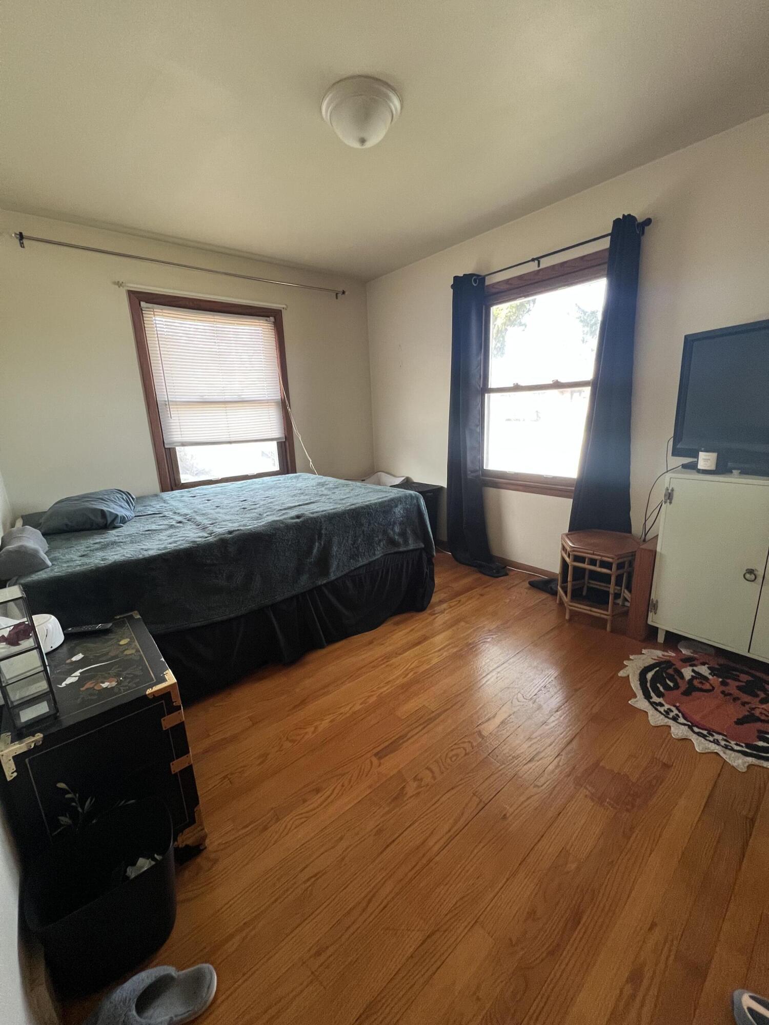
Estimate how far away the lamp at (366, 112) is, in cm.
153.5
